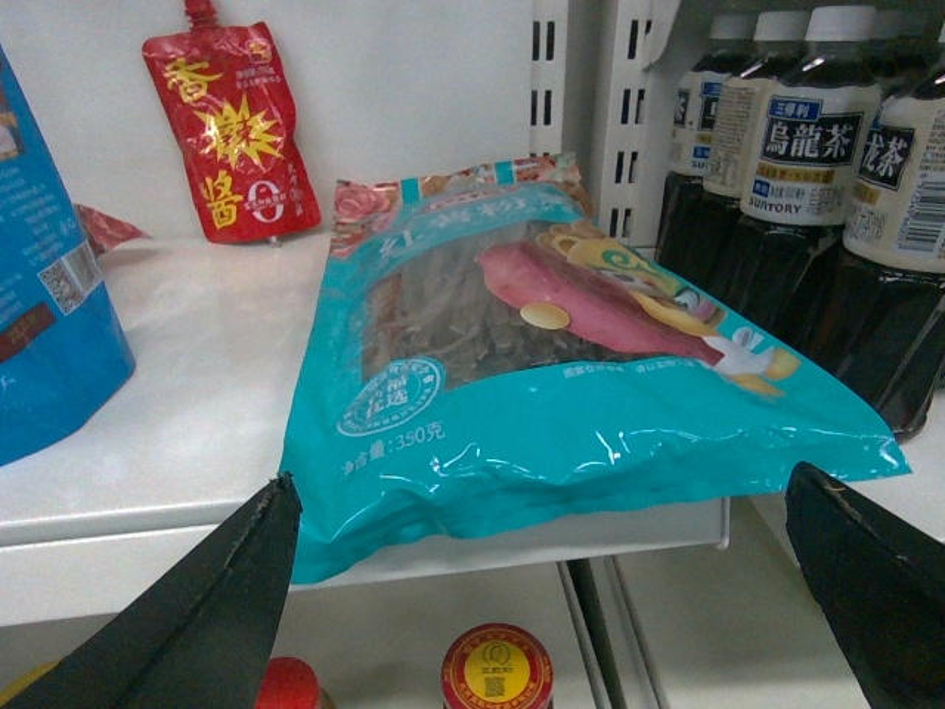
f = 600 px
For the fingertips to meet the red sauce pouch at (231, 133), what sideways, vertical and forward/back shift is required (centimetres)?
left by 19.7 centimeters, up by 0.0 centimeters, forward by 39.4 centimeters
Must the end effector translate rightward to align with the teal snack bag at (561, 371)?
yes
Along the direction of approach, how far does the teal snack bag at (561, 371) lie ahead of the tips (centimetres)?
around 10.8 centimeters
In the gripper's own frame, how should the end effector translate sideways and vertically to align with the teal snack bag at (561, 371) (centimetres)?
right by 1.8 centimeters, down by 3.7 centimeters
